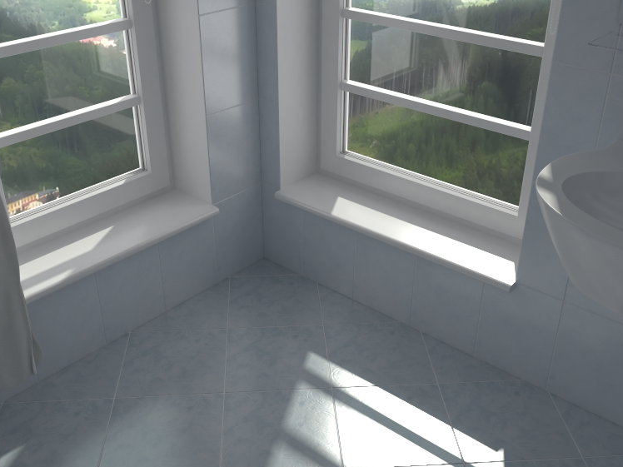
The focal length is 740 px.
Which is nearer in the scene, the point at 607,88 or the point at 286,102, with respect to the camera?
the point at 607,88

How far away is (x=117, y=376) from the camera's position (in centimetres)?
234

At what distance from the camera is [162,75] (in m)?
2.56

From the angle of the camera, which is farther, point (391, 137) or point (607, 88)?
point (391, 137)

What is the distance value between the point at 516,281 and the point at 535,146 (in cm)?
41

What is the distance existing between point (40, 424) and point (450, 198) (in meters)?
1.47

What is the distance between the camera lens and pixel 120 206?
2.60 m

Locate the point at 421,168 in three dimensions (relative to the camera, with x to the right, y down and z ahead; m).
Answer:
(0.38, -0.22, 2.55)

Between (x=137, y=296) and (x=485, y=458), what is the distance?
49.1 inches

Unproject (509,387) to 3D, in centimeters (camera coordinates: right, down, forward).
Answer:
(62, 48, 229)

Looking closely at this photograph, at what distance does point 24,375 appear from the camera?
2.16m

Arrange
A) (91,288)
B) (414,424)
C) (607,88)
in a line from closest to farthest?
(607,88) → (414,424) → (91,288)

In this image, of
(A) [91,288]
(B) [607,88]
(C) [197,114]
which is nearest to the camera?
(B) [607,88]

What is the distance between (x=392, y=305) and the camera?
8.50 feet

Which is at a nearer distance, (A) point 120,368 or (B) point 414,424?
(B) point 414,424

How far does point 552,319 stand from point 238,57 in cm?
133

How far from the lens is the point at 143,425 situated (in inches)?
84.5

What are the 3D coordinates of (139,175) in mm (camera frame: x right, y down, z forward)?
(-606, -205, 2607)

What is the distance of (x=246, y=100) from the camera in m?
2.61

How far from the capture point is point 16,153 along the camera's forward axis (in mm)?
2227

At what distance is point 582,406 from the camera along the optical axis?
221 cm

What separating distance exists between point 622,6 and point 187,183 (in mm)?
1568

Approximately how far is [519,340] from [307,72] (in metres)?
1.19
